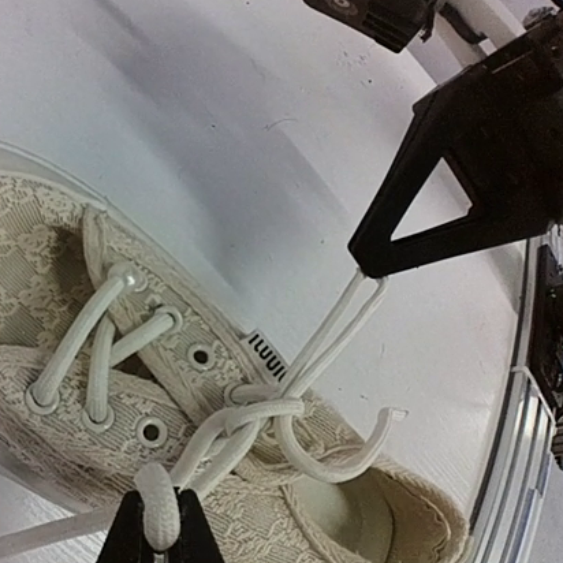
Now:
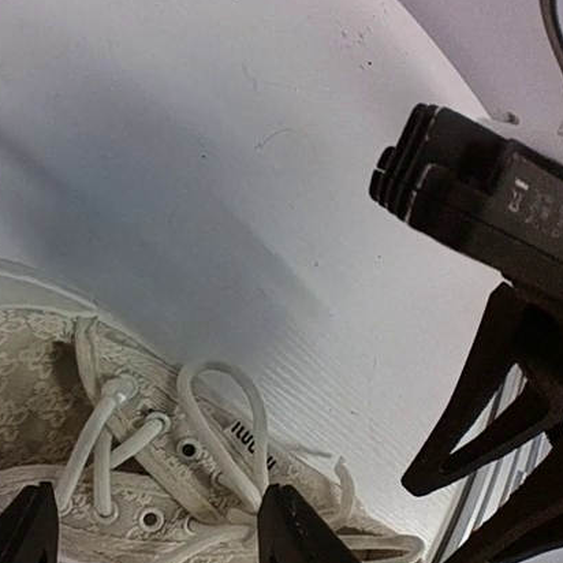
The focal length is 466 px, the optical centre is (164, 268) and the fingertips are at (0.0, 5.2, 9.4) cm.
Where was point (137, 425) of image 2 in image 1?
[144, 318]
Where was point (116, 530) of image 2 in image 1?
[110, 441]
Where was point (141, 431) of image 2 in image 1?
[149, 323]
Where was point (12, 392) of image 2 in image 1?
[5, 279]
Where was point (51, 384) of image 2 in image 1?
[48, 280]
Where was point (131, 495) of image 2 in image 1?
[131, 399]
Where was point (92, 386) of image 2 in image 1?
[97, 268]
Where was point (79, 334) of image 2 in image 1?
[88, 218]
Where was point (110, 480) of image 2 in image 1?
[107, 377]
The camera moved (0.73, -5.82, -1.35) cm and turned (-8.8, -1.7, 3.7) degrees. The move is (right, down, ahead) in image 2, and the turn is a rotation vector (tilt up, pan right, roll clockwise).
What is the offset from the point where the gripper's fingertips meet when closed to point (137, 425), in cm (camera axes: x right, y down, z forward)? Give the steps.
In image 1: (144, 318)
Lens distortion: small
With the camera's turn undone = (144, 318) rotated by (8.8, 1.7, -3.7) degrees = (159, 247)
Disparity in y = 247 − 425 = -178 px
Pixels from centre = 247 − 268 = -21 px
Depth = (focal length × move down − pixels from centre × move ahead) / disparity = (466 × (-5.82) − (-21) × (-1.35)) / (-178) = (-2712.12 − 28.35) / (-178) = -2740.47 / (-178) = 15.4 cm
Right of the camera ≈ -0.9 cm
Down from the camera ≈ 5.4 cm
From the fingertips = (right, down, depth) − fingertips = (-0.9, 5.4, 15.4) − (0.0, 5.2, 9.4) = (-0.9, 0.2, 6.0) cm
Between the fingers? no
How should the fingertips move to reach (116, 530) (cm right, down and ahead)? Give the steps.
In image 1: (110, 441)
Lens distortion: too large to triangulate
Depth ≈ 13.5 cm
Right of the camera ≈ -1.6 cm
Down from the camera ≈ 8.5 cm
From the fingertips = (right, down, depth) − fingertips = (-1.6, 8.5, 13.5) − (0.0, 5.2, 9.4) = (-1.6, 3.3, 4.1) cm
Between the fingers? no
